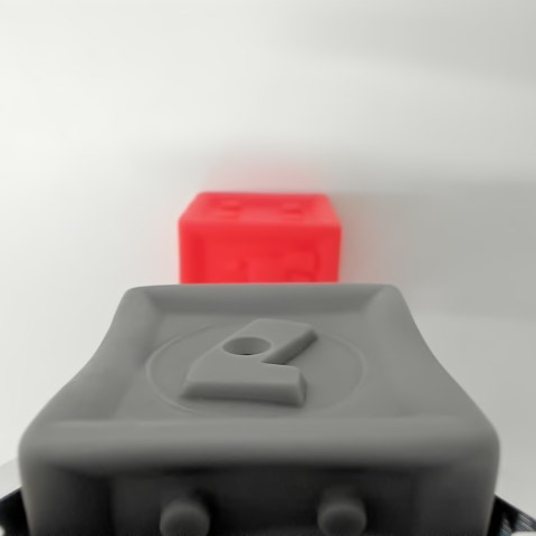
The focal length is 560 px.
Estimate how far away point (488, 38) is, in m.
0.216
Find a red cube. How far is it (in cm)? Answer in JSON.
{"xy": [239, 237], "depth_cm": 18.7}
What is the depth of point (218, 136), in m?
0.226
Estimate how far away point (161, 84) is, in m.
0.221
